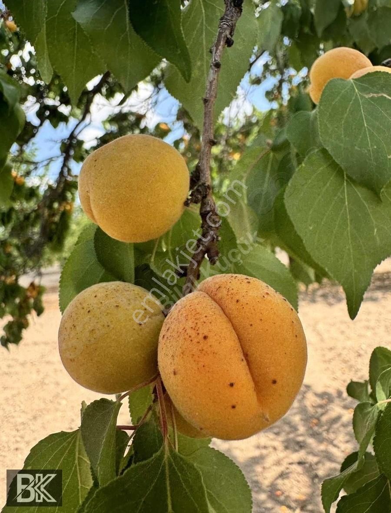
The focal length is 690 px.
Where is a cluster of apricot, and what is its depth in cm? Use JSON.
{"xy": [200, 334], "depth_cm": 21.4}
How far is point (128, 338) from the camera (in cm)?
23.2
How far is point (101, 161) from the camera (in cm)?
25.2
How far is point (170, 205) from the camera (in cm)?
25.2
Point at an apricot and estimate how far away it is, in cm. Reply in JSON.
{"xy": [231, 356], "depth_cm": 21.2}
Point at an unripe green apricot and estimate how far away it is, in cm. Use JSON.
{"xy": [134, 188], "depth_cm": 24.6}
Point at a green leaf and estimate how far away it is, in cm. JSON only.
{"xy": [101, 438], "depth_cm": 23.5}
